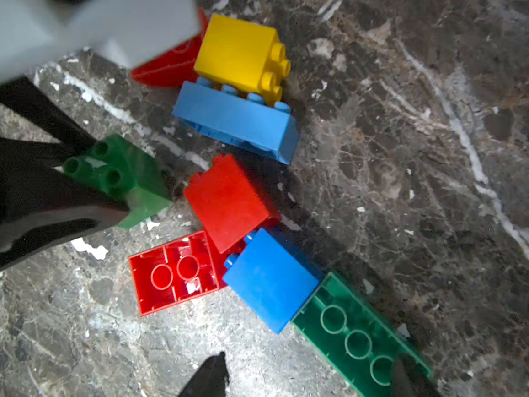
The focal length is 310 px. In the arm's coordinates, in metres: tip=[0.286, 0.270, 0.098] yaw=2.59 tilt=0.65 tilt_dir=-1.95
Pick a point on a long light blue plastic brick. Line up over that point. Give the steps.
Long light blue plastic brick: at (238, 122)
Spot straight below the gripper: (319, 324)
Gap right in the image: about -0.041 m
Gap up in the image: about 0.096 m
Image right, in the arm's axes = (cos(yaw), sin(yaw)) = (cos(2.59), sin(2.59)) = (-0.852, 0.524)
Image up, in the arm's axes = (-sin(yaw), cos(yaw)) = (-0.524, -0.852)
Move = gap right * image right + gap up * image up = -0.041 * (-0.852, 0.524) + 0.096 * (-0.524, -0.852) = (-0.015, -0.103) m
New position = tip + move = (0.286, 0.270) + (-0.015, -0.103) = (0.271, 0.167) m
Distance to move = sqrt((-0.015)^2 + (-0.103)^2) = 0.104 m
Lined up before moving (within 0.02 m)? 0.104 >= 0.02, so no
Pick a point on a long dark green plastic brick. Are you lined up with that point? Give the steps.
Long dark green plastic brick: at (353, 340)
Spot straight below the gripper: (319, 324)
Gap right in the image: about 0.016 m
Gap up in the image: about -0.008 m
Image right, in the arm's axes = (cos(yaw), sin(yaw)) = (cos(2.59), sin(2.59)) = (-0.852, 0.524)
Image up, in the arm's axes = (-sin(yaw), cos(yaw)) = (-0.524, -0.852)
Move = gap right * image right + gap up * image up = 0.016 * (-0.852, 0.524) + (-0.008) * (-0.524, -0.852) = (-0.009, 0.015) m
New position = tip + move = (0.286, 0.270) + (-0.009, 0.015) = (0.277, 0.285) m
Distance to move = sqrt((-0.009)^2 + 0.015^2) = 0.017 m
Lined up (within 0.02 m)? 0.017 < 0.02, so yes
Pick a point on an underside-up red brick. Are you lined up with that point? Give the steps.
Underside-up red brick: at (177, 276)
Spot straight below the gripper: (319, 324)
Gap right in the image: about -0.079 m
Gap up in the image: about 0.020 m
Image right, in the arm's axes = (cos(yaw), sin(yaw)) = (cos(2.59), sin(2.59)) = (-0.852, 0.524)
Image up, in the arm's axes = (-sin(yaw), cos(yaw)) = (-0.524, -0.852)
Move = gap right * image right + gap up * image up = -0.079 * (-0.852, 0.524) + 0.020 * (-0.524, -0.852) = (0.057, -0.058) m
New position = tip + move = (0.286, 0.270) + (0.057, -0.058) = (0.343, 0.212) m
Distance to move = sqrt(0.057^2 + (-0.058)^2) = 0.081 m
Lined up (within 0.02 m)? 0.081 >= 0.02, so no
